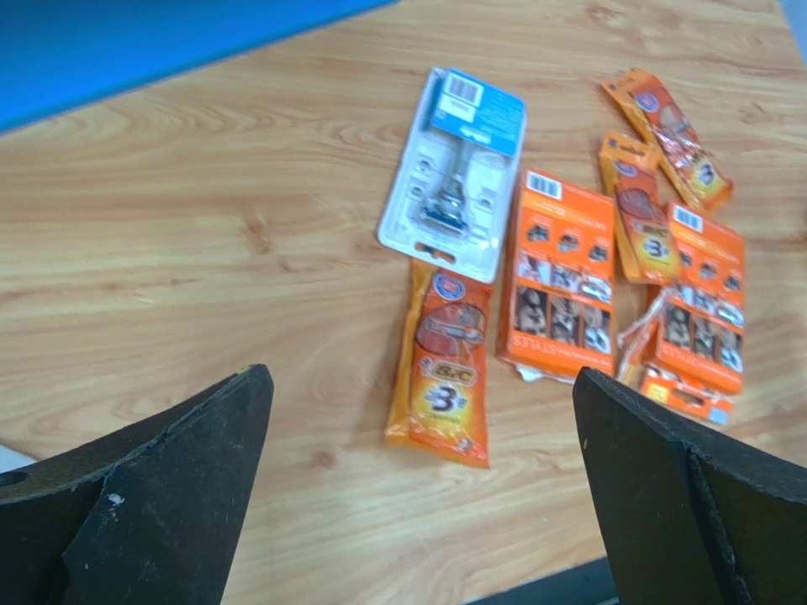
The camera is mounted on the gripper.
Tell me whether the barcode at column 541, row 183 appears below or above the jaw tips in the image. above
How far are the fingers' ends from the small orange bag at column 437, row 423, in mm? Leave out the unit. 241
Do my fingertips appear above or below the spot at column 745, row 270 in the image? below
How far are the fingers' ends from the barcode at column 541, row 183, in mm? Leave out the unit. 376
